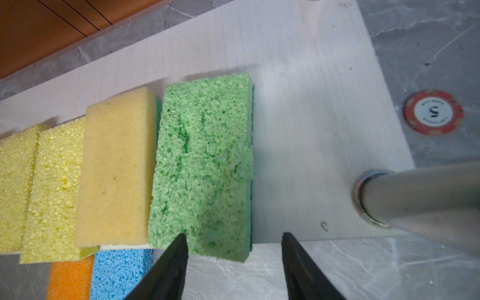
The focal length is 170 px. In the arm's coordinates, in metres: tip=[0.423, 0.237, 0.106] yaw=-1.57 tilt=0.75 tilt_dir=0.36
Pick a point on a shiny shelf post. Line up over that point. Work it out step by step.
Shiny shelf post: at (415, 192)
Spot straight below the gripper: (238, 235)
Error right in the image ≈ 0.079 m
Error up in the image ≈ 0.025 m
Image right, in the arm's axes = (cos(yaw), sin(yaw)) = (cos(-1.57), sin(-1.57)) = (0.001, -1.000)
Image up, in the arm's axes = (-sin(yaw), cos(yaw)) = (1.000, 0.001)
Move = error right * image right + error up * image up = 0.079 * (0.001, -1.000) + 0.025 * (1.000, 0.001) = (0.025, -0.079) m
Goal = tip + move = (0.423, 0.237) + (0.025, -0.079) = (0.448, 0.158) m
Distance to move = sqrt(0.025^2 + (-0.079)^2) = 0.083 m
Lined up before the move (within 0.02 m)? 0.083 >= 0.02, so no
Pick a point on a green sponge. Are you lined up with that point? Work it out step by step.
Green sponge: at (205, 160)
Spot straight below the gripper: (238, 235)
Error right in the image ≈ -0.023 m
Error up in the image ≈ 0.045 m
Image right, in the arm's axes = (cos(yaw), sin(yaw)) = (cos(-1.57), sin(-1.57)) = (0.001, -1.000)
Image up, in the arm's axes = (-sin(yaw), cos(yaw)) = (1.000, 0.001)
Move = error right * image right + error up * image up = -0.023 * (0.001, -1.000) + 0.045 * (1.000, 0.001) = (0.045, 0.023) m
Goal = tip + move = (0.423, 0.237) + (0.045, 0.023) = (0.468, 0.260) m
Distance to move = sqrt(0.045^2 + 0.023^2) = 0.051 m
Lined up (within 0.02 m)? 0.051 >= 0.02, so no
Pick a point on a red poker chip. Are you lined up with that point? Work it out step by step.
Red poker chip: at (434, 112)
Spot straight below the gripper: (238, 235)
Error right in the image ≈ 0.161 m
Error up in the image ≈ 0.087 m
Image right, in the arm's axes = (cos(yaw), sin(yaw)) = (cos(-1.57), sin(-1.57)) = (0.001, -1.000)
Image up, in the arm's axes = (-sin(yaw), cos(yaw)) = (1.000, 0.001)
Move = error right * image right + error up * image up = 0.161 * (0.001, -1.000) + 0.087 * (1.000, 0.001) = (0.087, -0.161) m
Goal = tip + move = (0.423, 0.237) + (0.087, -0.161) = (0.510, 0.076) m
Distance to move = sqrt(0.087^2 + (-0.161)^2) = 0.183 m
Lined up (within 0.02 m)? 0.183 >= 0.02, so no
